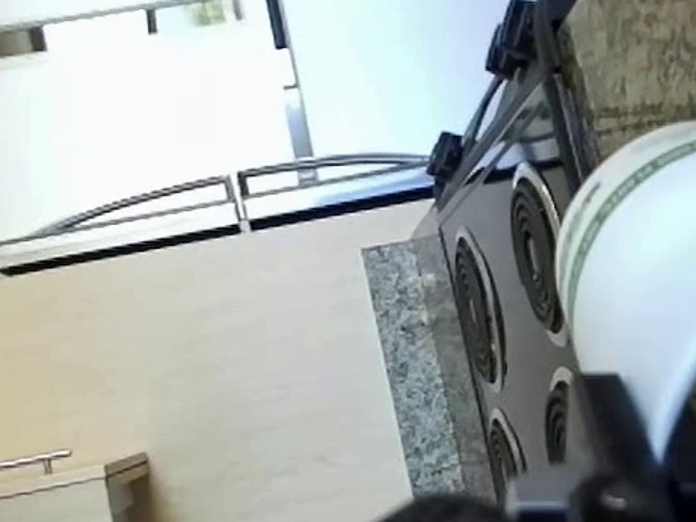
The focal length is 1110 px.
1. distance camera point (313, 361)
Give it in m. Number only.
1.79
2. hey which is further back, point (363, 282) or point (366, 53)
point (366, 53)
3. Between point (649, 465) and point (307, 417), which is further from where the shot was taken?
point (307, 417)
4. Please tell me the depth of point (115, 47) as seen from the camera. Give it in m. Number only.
2.78
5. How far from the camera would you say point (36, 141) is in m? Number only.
2.74
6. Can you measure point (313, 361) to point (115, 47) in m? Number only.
1.30
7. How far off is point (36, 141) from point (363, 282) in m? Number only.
1.25
